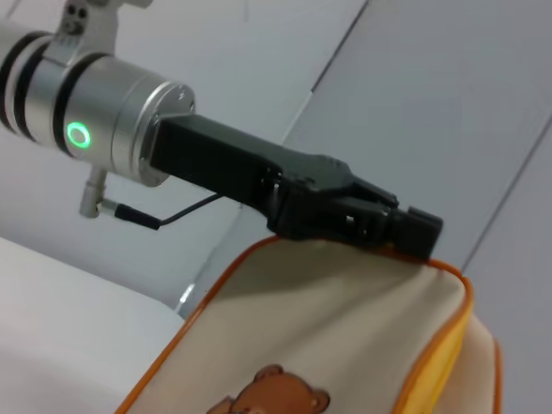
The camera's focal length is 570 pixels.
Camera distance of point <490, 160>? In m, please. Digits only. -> 0.640
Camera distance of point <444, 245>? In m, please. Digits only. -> 0.640
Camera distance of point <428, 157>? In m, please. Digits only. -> 0.703
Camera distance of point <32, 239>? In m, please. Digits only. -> 0.782
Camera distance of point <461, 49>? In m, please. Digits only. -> 0.731
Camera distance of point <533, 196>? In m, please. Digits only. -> 0.582
